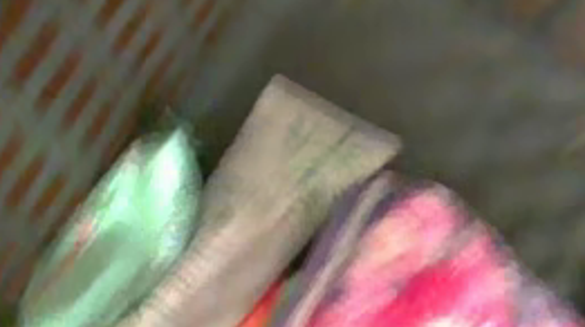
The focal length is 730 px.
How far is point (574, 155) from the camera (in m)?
0.368
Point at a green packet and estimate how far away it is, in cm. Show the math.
Position in the image: (122, 240)
Edge pixels: (68, 224), (151, 289)
Apparent size = sqrt((151 - 68)**2 + (289 - 224)**2) = 105 px
Physical size ~ 4.5 cm
Depth = focal length * physical size / apparent size = 730 * 4.5 / 105 = 31.3 cm
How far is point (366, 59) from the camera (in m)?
0.373
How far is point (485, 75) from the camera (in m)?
0.373
